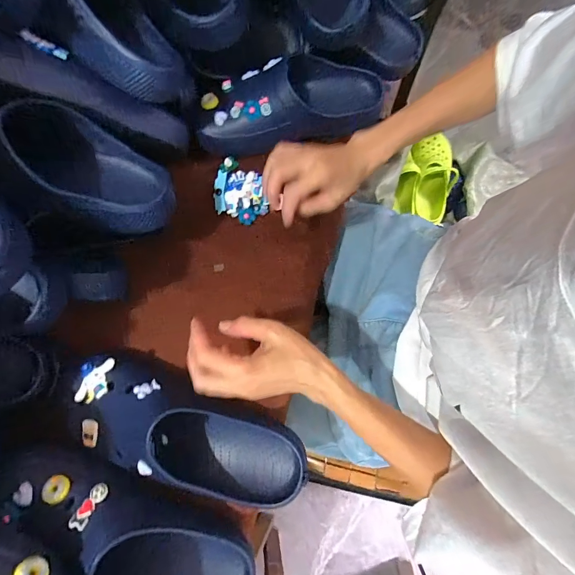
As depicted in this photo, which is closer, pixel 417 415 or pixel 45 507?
pixel 45 507

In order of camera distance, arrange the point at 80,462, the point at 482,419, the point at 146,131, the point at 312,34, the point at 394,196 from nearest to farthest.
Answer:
1. the point at 482,419
2. the point at 80,462
3. the point at 146,131
4. the point at 312,34
5. the point at 394,196

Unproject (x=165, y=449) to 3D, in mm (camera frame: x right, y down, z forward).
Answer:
(-152, 202, 444)

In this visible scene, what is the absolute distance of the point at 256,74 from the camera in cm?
51.4

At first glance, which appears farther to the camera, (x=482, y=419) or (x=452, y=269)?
(x=452, y=269)

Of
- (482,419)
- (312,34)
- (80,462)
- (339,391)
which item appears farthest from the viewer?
(312,34)

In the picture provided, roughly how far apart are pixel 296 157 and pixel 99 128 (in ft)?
0.763

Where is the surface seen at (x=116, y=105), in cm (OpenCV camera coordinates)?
(-19.8, -21.1, 41.3)

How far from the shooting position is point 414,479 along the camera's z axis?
349 millimetres

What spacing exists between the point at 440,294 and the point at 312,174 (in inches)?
7.47

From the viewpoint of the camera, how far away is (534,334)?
0.743ft

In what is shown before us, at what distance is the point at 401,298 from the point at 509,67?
288 mm

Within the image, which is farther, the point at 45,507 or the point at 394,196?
the point at 394,196

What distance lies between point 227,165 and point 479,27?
55.94 inches

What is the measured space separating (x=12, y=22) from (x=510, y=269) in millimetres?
512

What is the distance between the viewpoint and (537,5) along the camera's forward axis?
1.460 metres

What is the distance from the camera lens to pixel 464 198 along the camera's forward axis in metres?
1.154

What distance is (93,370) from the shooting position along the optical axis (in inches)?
16.48

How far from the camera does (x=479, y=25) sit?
135.5 cm

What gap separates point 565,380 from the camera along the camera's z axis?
19.4cm

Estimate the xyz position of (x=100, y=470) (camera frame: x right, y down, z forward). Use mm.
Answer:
(-202, 199, 387)

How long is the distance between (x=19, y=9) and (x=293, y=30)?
0.346 meters

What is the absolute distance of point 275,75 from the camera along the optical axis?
0.498 m
